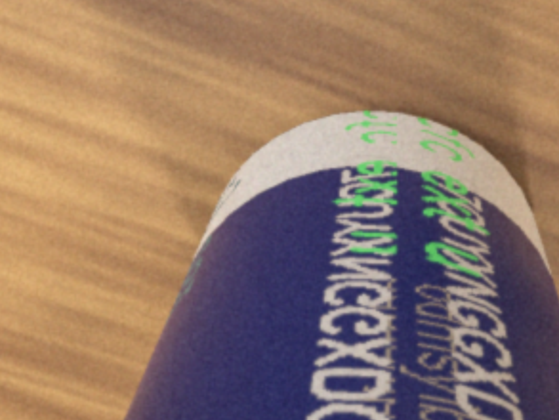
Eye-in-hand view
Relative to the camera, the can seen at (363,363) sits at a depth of 9.8 cm.
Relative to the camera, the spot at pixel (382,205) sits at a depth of 13.5 cm.
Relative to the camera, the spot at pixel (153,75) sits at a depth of 18.1 cm.
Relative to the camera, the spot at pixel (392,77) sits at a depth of 17.4 cm.
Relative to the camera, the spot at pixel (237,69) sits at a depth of 17.8 cm.
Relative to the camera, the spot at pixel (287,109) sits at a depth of 18.1 cm.
